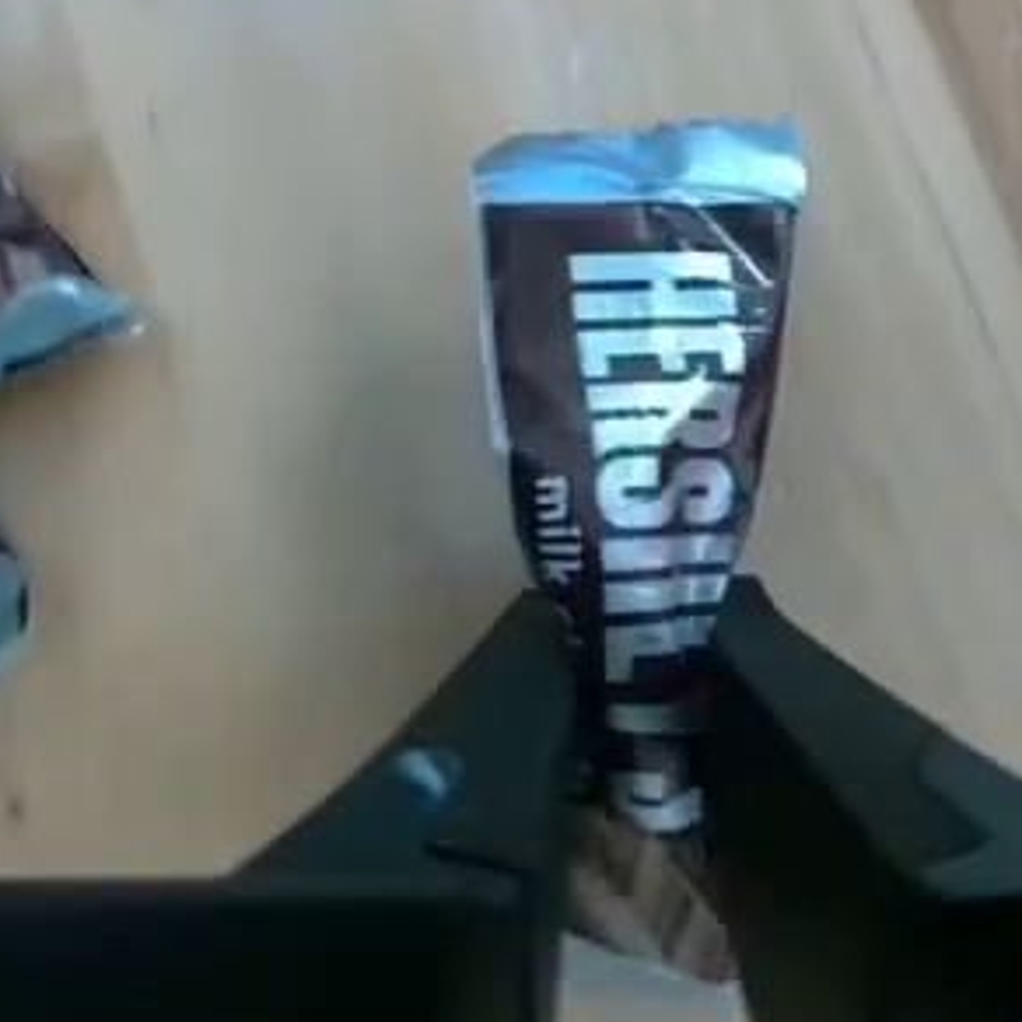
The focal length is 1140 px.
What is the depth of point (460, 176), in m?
0.121
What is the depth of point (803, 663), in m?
0.086
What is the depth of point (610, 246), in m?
0.092
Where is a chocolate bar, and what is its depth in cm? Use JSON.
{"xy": [638, 222], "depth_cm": 9.2}
